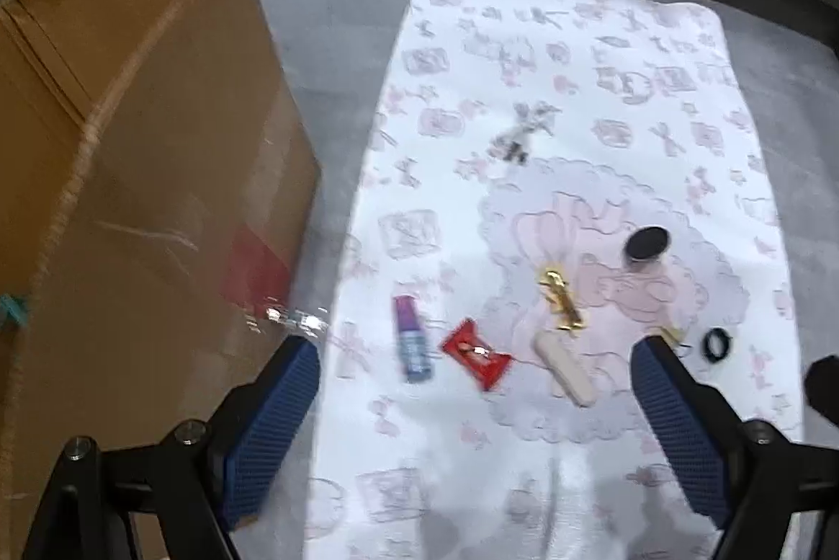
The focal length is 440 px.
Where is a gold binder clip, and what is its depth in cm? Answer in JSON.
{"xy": [551, 280], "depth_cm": 31.9}
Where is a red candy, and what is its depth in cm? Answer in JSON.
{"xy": [463, 345], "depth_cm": 28.7}
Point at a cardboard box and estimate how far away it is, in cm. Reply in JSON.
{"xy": [111, 156], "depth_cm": 10.9}
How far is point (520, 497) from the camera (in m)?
0.249
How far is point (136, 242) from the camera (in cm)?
12.8
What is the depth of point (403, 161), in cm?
36.1
